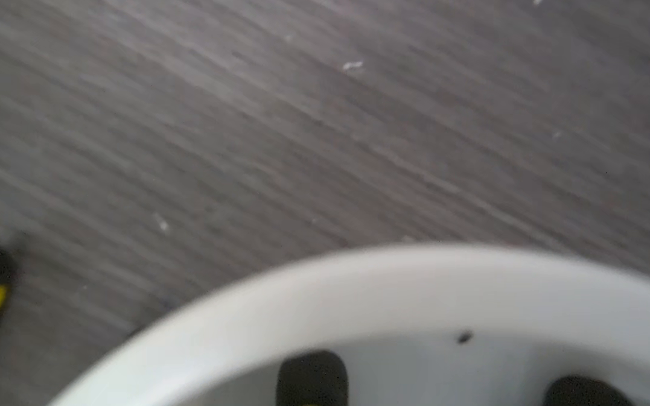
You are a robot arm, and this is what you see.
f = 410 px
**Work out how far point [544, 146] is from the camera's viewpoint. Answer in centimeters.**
9.1 cm

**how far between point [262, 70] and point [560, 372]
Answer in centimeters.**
9.2 cm

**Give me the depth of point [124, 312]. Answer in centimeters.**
9.6 cm

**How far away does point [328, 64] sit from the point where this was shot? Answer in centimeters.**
9.2 cm

